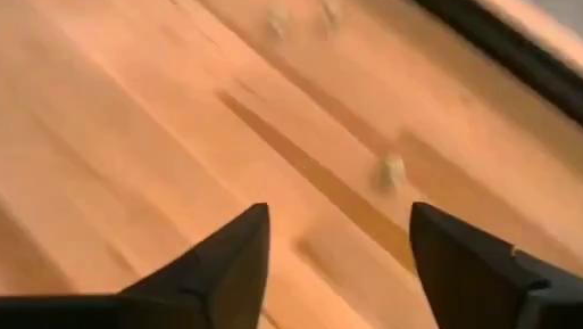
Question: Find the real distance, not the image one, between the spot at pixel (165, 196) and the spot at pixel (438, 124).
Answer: 20.2 cm

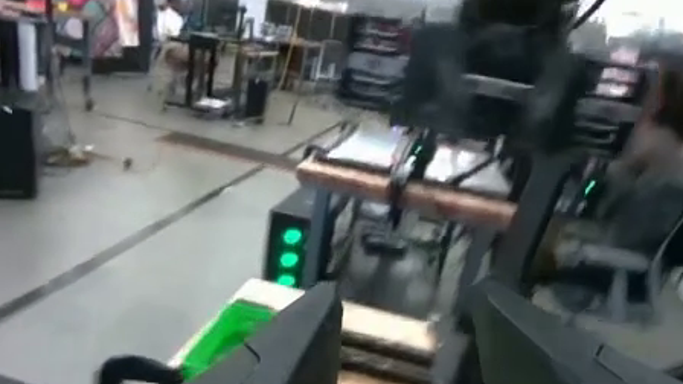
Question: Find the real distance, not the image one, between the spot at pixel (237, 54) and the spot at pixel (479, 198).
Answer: 432.9 cm

